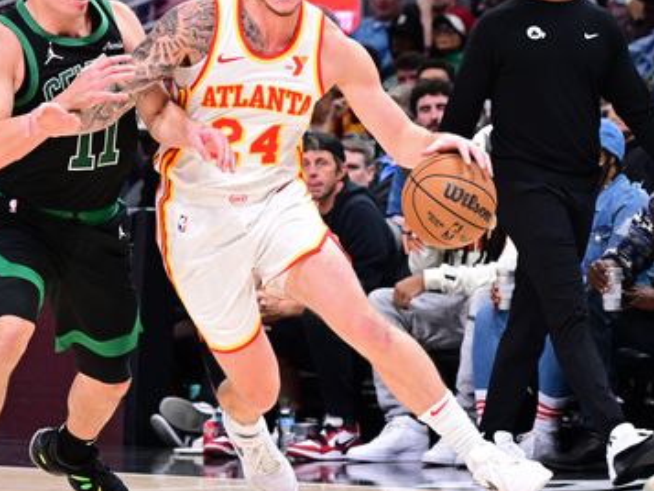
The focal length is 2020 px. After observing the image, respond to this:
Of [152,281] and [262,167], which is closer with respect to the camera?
[262,167]

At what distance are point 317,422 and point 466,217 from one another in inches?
148

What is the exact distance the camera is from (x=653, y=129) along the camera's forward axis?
26.6ft

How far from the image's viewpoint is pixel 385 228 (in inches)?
389

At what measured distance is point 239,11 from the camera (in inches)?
257

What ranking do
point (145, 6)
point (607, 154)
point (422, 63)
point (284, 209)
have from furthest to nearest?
point (145, 6) > point (422, 63) > point (607, 154) > point (284, 209)

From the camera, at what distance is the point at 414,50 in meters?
12.8

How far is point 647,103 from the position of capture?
8.15 meters

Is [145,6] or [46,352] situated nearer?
[46,352]

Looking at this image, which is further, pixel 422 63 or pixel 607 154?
pixel 422 63

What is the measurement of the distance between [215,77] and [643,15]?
20.4ft

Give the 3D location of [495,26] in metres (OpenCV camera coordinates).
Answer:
(0.68, -0.88, 8.11)

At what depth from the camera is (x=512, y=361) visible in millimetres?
8197

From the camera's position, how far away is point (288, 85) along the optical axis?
6506 millimetres

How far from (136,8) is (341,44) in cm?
958

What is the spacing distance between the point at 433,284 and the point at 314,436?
1.09 metres

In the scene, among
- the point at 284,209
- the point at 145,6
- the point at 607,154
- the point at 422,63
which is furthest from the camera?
the point at 145,6

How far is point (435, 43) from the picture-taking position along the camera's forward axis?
40.6 feet

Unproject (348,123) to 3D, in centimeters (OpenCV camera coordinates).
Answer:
(13, -73, 1214)

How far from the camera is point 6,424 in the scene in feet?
33.7

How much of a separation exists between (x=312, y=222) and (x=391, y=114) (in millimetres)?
440

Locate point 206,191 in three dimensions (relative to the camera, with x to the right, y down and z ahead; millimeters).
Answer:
(-398, -178, 6624)

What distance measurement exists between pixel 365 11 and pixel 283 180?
8.10 metres
